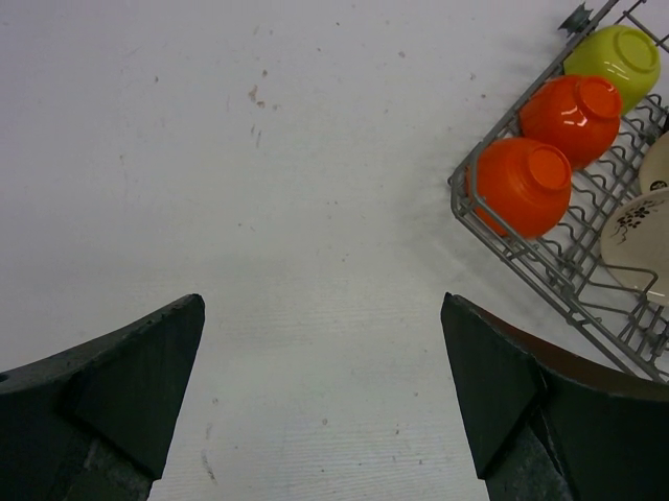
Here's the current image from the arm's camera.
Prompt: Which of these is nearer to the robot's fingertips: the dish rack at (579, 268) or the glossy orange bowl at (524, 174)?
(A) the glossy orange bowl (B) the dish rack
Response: A

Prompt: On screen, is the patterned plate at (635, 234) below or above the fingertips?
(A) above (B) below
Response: A

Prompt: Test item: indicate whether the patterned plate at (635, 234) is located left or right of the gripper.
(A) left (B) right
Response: B

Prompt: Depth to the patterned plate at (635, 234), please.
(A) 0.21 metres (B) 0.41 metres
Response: B

